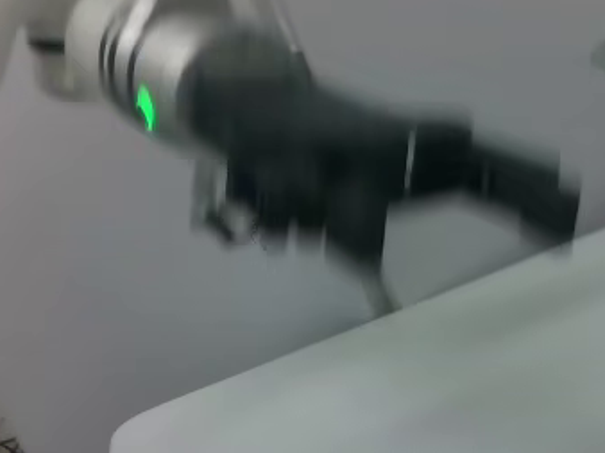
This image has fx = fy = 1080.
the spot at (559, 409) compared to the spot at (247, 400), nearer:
The spot at (559, 409)
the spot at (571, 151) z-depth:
82.5 centimetres
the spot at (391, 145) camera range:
41.4 centimetres
